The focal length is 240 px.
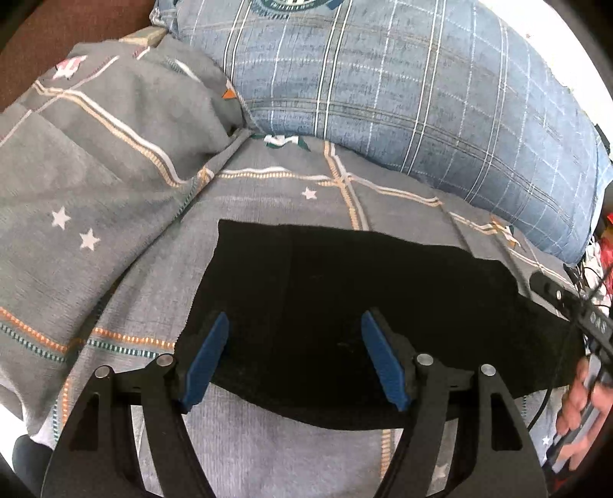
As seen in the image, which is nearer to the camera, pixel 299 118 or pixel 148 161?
pixel 148 161

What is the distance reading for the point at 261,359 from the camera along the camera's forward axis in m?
0.118

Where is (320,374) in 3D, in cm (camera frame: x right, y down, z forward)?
(1.3, 6.8, 11.6)

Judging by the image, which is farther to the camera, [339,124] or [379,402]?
[339,124]

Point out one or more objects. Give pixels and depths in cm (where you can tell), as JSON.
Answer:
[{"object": "rumpled grey quilt", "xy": [96, 146]}, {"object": "big blue plaid pillow", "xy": [402, 84], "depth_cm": 27.0}, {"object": "grey patterned bedsheet", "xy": [268, 192], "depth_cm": 24.5}, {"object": "black pants", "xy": [345, 307], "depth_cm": 13.8}]

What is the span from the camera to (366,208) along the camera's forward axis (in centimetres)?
24.4

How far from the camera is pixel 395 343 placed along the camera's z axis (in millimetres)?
84

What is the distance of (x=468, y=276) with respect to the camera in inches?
6.42

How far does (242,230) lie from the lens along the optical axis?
0.544ft

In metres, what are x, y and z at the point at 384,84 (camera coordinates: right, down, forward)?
(0.134, -0.252, 0.275)

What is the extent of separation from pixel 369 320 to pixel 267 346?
0.057 meters

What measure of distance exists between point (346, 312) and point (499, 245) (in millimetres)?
313

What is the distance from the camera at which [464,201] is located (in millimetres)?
340

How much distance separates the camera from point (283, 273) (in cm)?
14.8

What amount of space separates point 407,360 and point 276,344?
73 mm

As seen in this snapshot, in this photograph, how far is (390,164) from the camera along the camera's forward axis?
0.356m

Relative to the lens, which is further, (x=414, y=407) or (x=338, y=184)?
(x=338, y=184)

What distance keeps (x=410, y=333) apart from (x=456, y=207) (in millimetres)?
282
